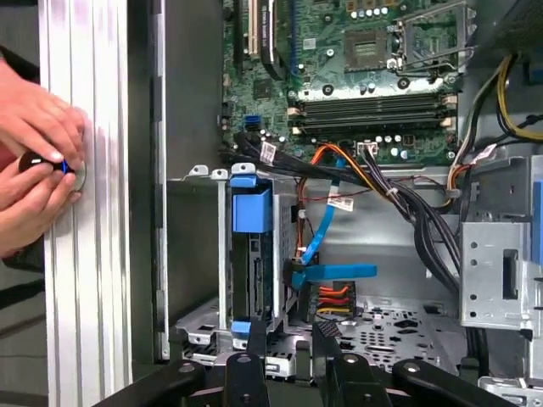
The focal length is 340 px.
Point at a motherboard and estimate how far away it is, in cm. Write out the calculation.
Location: (357, 75)
Edges: (223, 78), (460, 83)
Apparent size = √((460 − 223)² + (83 − 78)²) = 237 px
Real size ≈ 24.6 cm
Distance from the camera = focal length × real size ÷ apparent size = 340 × 24.6 ÷ 237 = 35.3 cm
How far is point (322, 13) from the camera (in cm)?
35.5
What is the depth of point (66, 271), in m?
0.481
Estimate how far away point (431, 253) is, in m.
0.236
